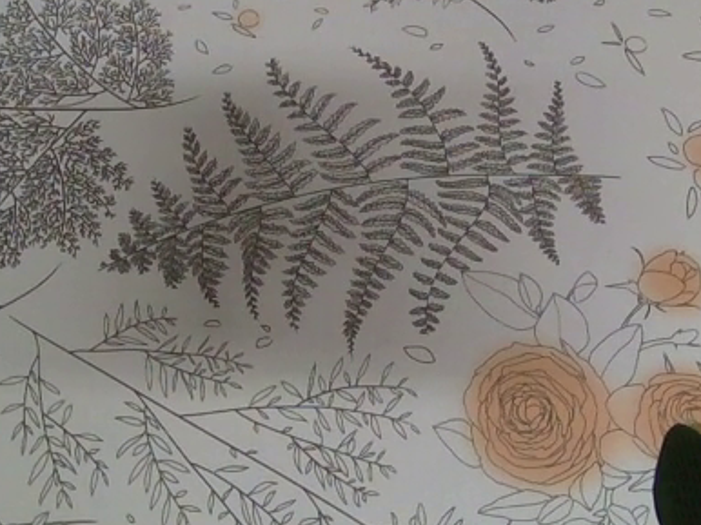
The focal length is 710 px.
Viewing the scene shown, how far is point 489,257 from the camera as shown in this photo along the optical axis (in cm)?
22.1

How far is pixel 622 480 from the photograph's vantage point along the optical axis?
0.204 m

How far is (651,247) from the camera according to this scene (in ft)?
0.723

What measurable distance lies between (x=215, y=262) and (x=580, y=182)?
0.117 metres

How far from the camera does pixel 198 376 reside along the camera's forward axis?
213 millimetres

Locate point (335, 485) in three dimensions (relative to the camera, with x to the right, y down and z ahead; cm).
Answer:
(-0.5, 6.3, 20.5)

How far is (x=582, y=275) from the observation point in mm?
219

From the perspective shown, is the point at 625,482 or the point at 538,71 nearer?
the point at 625,482

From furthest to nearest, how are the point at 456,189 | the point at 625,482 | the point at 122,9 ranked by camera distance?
the point at 122,9 → the point at 456,189 → the point at 625,482

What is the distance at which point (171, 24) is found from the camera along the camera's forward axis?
245mm

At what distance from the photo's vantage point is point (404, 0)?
0.244 m

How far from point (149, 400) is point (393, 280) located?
3.21 inches

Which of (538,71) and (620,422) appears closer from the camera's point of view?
(620,422)

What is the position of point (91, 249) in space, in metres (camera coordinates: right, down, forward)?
(-0.084, -0.004, 0.224)

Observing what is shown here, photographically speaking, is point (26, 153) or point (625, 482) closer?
point (625, 482)

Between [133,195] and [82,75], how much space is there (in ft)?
0.169

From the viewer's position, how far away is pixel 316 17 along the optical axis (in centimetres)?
24.4

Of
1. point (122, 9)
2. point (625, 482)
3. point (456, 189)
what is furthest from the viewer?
point (122, 9)

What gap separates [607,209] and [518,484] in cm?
8.6

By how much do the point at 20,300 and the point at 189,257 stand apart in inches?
2.20

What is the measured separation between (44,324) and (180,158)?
0.224 feet

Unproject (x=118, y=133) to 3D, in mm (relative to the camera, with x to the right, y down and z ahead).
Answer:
(-79, -44, 234)

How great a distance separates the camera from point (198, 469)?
207 millimetres
